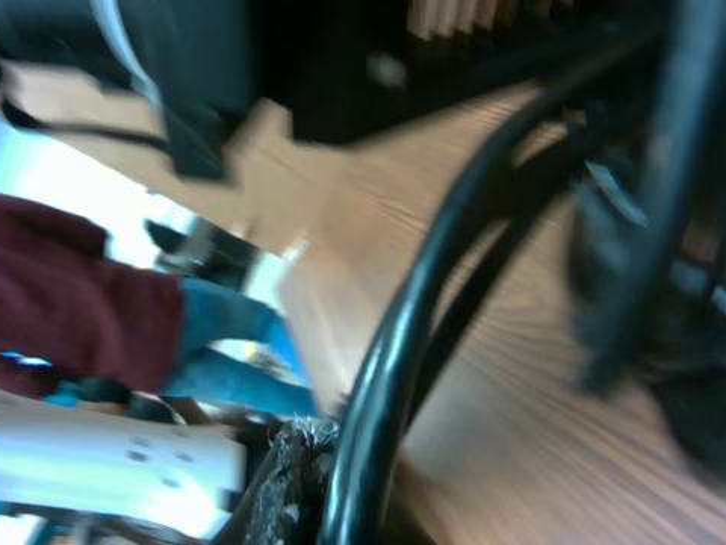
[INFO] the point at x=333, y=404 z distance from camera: 59.2 cm
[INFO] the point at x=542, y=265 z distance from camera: 42.7 cm
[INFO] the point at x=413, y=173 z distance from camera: 67.3 cm
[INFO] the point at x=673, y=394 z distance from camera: 30.2 cm
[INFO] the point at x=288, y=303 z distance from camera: 83.2 cm
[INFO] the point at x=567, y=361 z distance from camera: 36.8 cm
